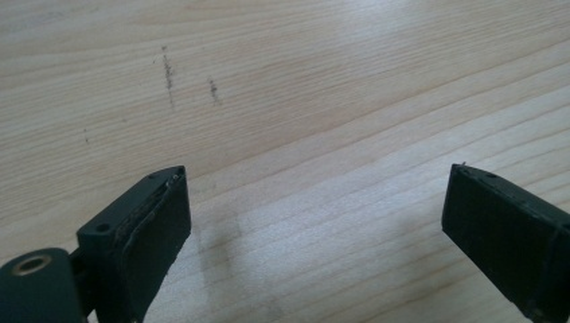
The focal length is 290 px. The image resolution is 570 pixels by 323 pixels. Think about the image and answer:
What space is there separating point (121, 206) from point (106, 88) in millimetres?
111

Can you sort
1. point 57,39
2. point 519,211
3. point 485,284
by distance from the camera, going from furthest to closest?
1. point 57,39
2. point 485,284
3. point 519,211

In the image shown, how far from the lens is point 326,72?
0.476 ft

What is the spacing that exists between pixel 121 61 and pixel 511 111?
0.194 m

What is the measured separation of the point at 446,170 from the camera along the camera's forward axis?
121mm

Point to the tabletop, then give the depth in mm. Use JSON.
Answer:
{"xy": [303, 101], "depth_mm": 139}

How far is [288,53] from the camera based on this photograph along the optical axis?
0.152 meters

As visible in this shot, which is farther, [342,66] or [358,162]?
[342,66]

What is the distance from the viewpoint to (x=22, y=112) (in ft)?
0.483

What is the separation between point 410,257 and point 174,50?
152 mm

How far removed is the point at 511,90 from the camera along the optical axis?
0.439ft

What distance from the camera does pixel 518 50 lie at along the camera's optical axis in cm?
14.3

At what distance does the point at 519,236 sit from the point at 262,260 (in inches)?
3.12

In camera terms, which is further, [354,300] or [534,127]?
[534,127]

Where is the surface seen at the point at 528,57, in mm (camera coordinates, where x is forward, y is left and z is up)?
(141, -119, 51)

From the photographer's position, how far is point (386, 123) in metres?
0.131

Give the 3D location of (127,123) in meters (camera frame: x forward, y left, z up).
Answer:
(0.140, 0.076, 0.019)

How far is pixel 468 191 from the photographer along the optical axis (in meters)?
0.082
